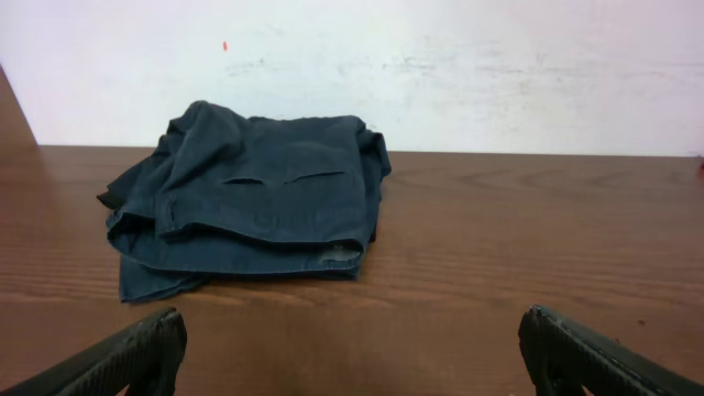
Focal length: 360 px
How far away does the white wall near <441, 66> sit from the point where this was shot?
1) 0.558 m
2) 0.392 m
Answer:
1) 0.558 m
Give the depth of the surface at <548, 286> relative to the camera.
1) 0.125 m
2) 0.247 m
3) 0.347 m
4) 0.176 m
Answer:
3) 0.347 m
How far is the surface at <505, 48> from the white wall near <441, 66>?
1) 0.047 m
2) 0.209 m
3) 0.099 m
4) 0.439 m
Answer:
3) 0.099 m
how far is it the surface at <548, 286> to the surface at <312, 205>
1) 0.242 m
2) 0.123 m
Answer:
1) 0.242 m
